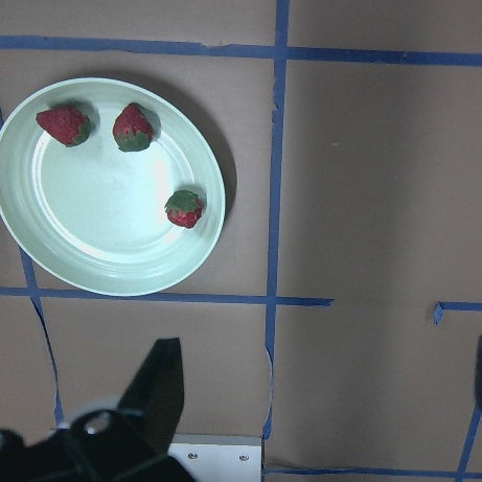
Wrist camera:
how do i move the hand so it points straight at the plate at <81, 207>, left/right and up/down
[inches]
8.2 inches to the left and 0.0 inches up.
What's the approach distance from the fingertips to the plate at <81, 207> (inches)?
11.0 inches.
